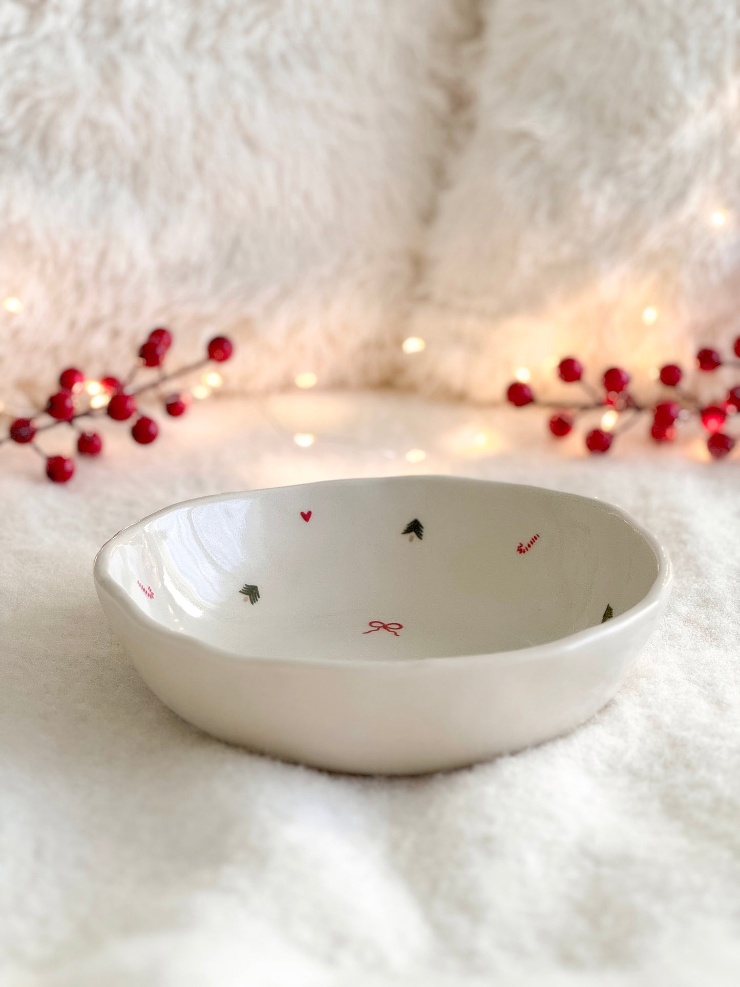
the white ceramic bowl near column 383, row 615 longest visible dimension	6.1 inches.
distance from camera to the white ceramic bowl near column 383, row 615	17.5 inches.
